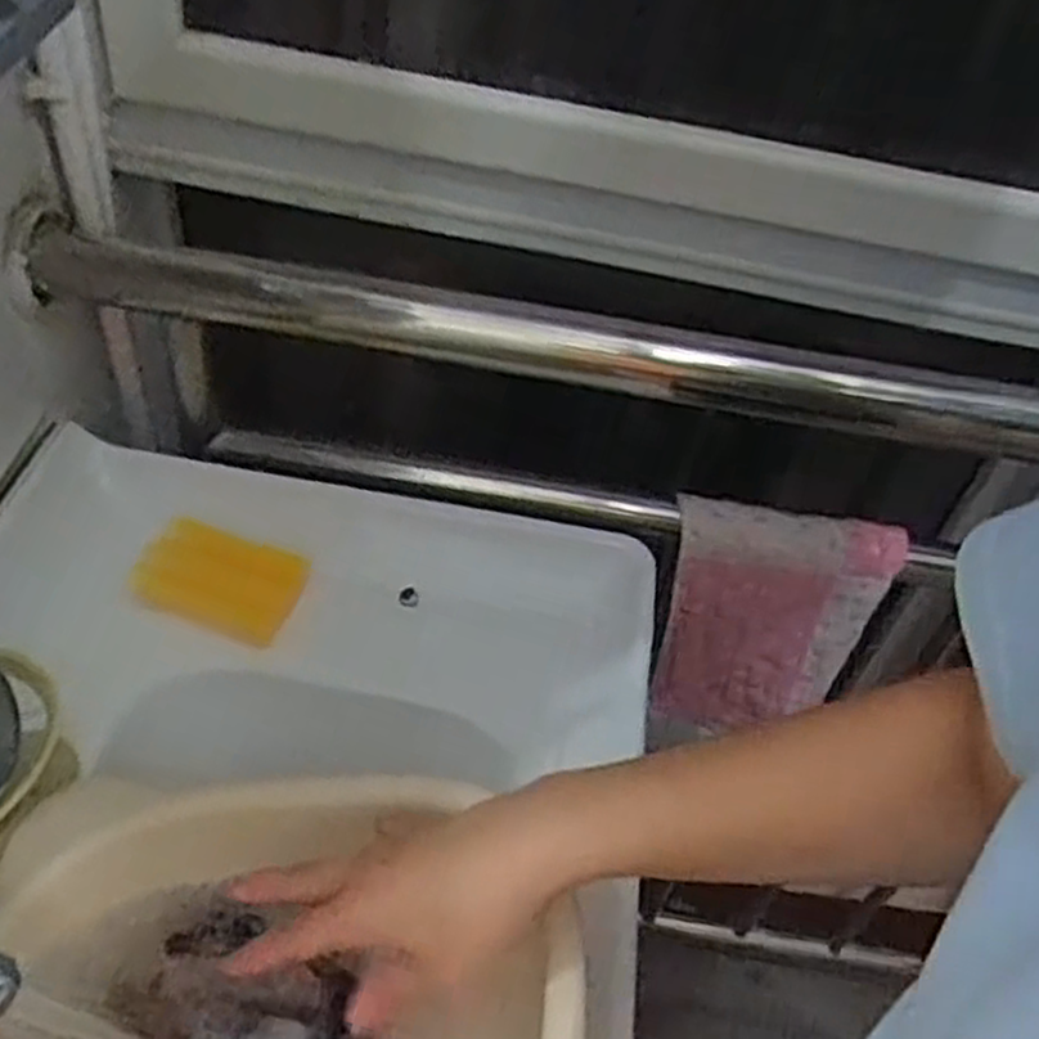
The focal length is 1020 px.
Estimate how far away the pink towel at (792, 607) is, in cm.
87.4
